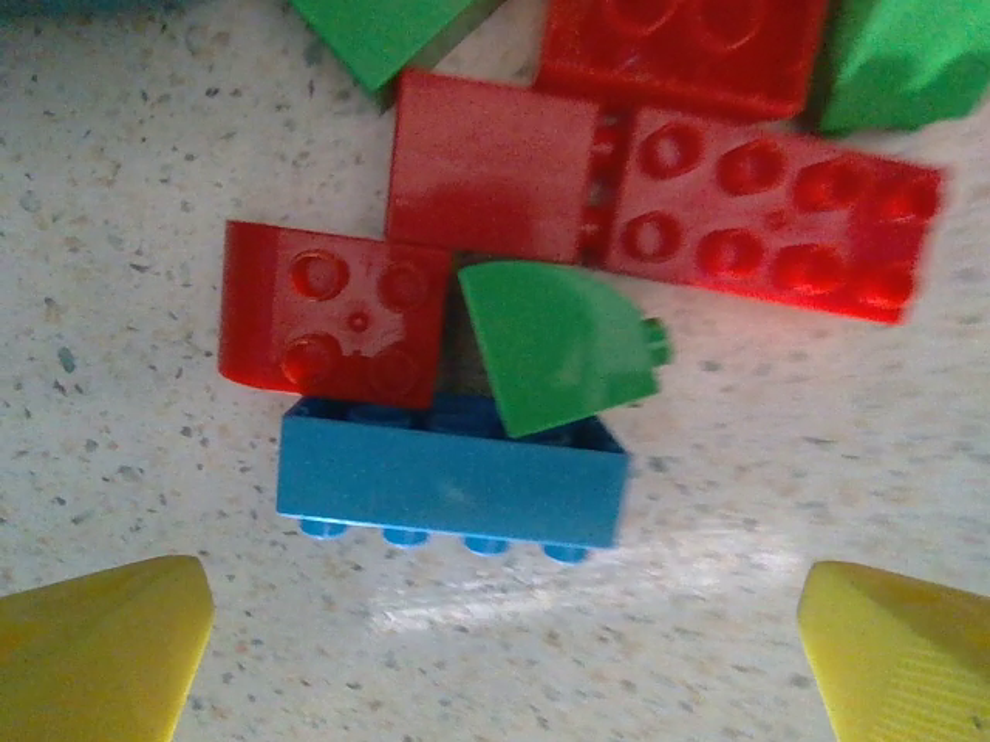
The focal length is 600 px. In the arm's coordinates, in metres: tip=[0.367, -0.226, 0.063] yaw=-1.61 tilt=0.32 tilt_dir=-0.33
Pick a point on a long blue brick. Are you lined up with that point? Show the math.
Long blue brick: pixel (452, 481)
Going straight down, the gripper lands at: (494, 539)
Gap right in the image ≈ -0.007 m
Gap up in the image ≈ 0.011 m
Image right, in the arm's axes = (cos(yaw), sin(yaw)) = (cos(-1.61), sin(-1.61)) = (-0.039, -0.999)
Image up, in the arm's axes = (-sin(yaw), cos(yaw)) = (0.999, -0.039)
Move = gap right × image right + gap up × image up = -0.007 × (-0.039, -0.999) + 0.011 × (0.999, -0.039) = (0.011, 0.007) m
Goal = tip + move = (0.367, -0.226) + (0.011, 0.007) = (0.378, -0.219) m
Distance to move = √(0.011² + 0.007²) = 0.013 m
Lined up (within 0.02 m)? 0.013 < 0.02, so yes
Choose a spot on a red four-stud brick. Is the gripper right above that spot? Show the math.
Red four-stud brick: pixel (334, 316)
Going straight down, the gripper lands at: (494, 539)
Gap right in the image ≈ -0.030 m
Gap up in the image ≈ 0.040 m
Image right, in the arm's axes = (cos(yaw), sin(yaw)) = (cos(-1.61), sin(-1.61)) = (-0.039, -0.999)
Image up, in the arm's axes = (-sin(yaw), cos(yaw)) = (0.999, -0.039)
Move = gap right × image right + gap up × image up = -0.030 × (-0.039, -0.999) + 0.040 × (0.999, -0.039) = (0.041, 0.028) m
Goal = tip + move = (0.367, -0.226) + (0.041, 0.028) = (0.408, -0.198) m
Distance to move = √(0.041² + 0.028²) = 0.050 m
Lined up (within 0.02 m)? 0.050 ≥ 0.02, so no
